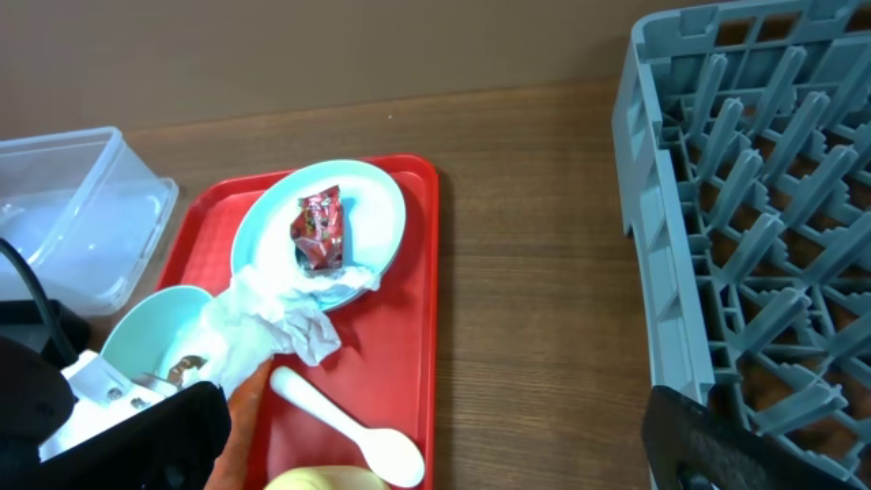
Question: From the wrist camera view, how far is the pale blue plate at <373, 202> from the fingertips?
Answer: approx 37.4 cm

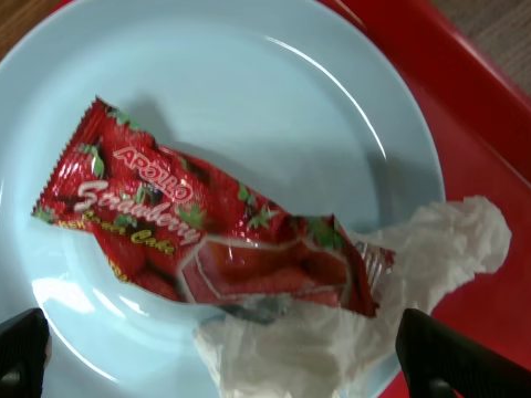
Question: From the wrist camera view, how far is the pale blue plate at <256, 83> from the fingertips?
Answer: approx 9.4 cm

